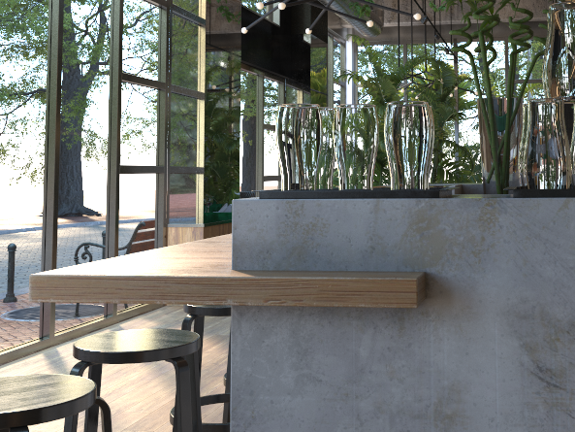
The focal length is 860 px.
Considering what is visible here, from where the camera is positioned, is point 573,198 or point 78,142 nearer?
point 573,198

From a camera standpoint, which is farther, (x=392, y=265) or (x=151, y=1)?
(x=151, y=1)

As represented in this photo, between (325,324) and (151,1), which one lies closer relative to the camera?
(325,324)

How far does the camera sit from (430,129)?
184cm

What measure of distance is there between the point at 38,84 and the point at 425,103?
5272 mm

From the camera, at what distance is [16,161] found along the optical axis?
6.40 metres

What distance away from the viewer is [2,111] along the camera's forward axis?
6.20 metres

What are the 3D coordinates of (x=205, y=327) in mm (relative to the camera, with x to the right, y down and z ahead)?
(-659, 900, 7433)

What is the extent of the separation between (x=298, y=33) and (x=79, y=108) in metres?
5.75

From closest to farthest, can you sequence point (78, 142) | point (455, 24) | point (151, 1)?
point (78, 142) < point (151, 1) < point (455, 24)

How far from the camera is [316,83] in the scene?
12651 mm

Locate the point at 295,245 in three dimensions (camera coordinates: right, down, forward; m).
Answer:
(0.02, 0.06, 1.88)

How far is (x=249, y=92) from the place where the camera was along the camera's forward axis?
11135mm

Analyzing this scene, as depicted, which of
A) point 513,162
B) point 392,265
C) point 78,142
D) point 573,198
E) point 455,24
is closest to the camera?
point 573,198

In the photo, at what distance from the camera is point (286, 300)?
5.79 ft

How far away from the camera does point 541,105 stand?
177 cm

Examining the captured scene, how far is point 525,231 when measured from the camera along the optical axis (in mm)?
1737

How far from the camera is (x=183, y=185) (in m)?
8.63

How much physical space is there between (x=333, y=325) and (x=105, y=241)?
6.03 metres

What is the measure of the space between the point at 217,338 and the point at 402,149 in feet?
17.3

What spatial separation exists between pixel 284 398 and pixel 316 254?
307 millimetres

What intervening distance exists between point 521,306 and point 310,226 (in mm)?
469

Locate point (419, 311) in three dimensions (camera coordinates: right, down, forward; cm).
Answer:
(27, 20, 181)
